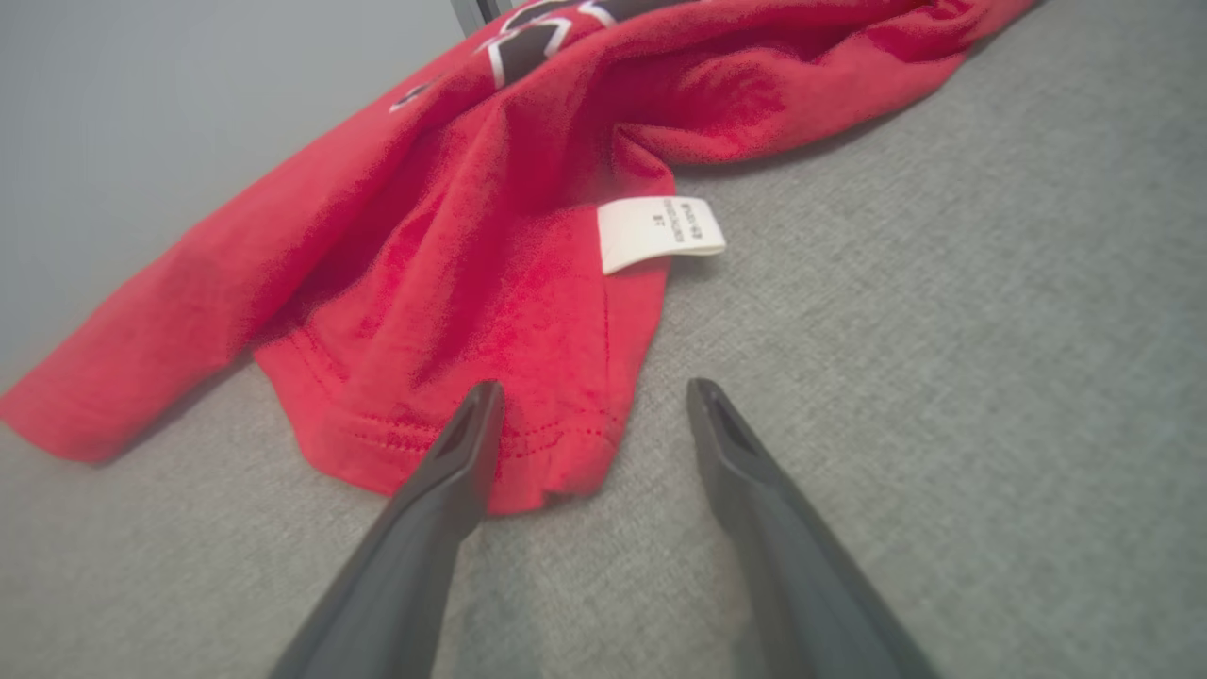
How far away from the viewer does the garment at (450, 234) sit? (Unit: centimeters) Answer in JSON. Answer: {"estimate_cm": 11.1}
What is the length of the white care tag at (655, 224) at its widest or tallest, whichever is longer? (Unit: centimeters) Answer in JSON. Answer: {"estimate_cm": 3.0}
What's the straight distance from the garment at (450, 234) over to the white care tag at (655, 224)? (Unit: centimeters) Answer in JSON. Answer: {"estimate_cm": 5.1}
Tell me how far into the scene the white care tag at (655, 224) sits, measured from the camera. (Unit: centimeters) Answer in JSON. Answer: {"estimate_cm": 12.0}
